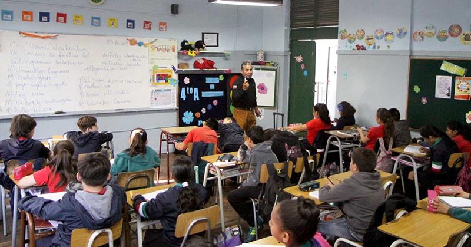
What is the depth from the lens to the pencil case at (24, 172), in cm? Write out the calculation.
Opposite edges: (13, 176), (33, 166)
Actual span across the view ≈ 18.2 cm
Span in the image = √((33 - 13)² + (176 - 166)²) = 22 px
Focal length ≈ 430 px
Depth = focal length · actual span / span in the image = 430 · 18.2 / 22 = 355.7 cm
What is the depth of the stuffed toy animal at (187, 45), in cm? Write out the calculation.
Opposite edges: (179, 48), (194, 48)
Actual span across the view ≈ 25.8 cm
Span in the image = 194 - 179 = 15 px
Depth = focal length · actual span / span in the image = 430 · 25.8 / 15 = 739.6 cm
